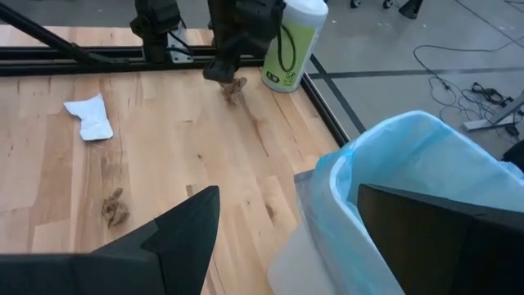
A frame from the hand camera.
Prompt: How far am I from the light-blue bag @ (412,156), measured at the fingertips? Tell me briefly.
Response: Close to 10 in.

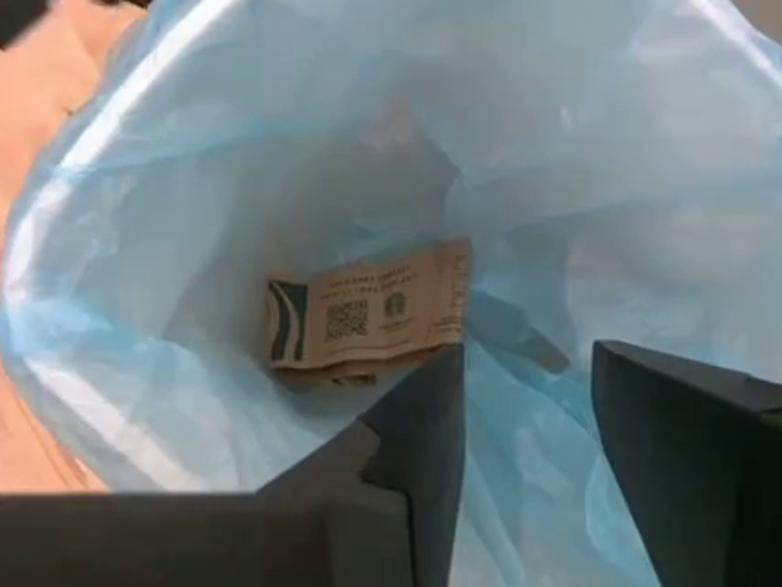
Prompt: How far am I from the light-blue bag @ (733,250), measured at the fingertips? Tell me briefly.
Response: Close to 4 in.

